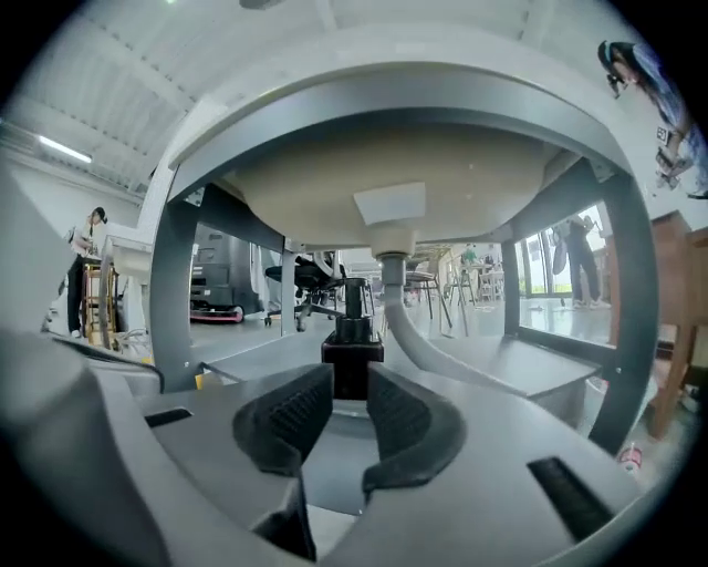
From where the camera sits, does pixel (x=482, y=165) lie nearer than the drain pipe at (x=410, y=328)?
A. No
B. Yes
B.
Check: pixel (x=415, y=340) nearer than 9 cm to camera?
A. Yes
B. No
B.
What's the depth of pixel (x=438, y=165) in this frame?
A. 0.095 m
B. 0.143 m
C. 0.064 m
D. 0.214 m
B.
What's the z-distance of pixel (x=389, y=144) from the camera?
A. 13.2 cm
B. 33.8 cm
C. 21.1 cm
A.
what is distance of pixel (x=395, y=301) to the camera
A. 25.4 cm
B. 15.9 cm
A.
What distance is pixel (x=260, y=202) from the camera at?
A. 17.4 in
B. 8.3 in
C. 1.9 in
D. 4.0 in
B.
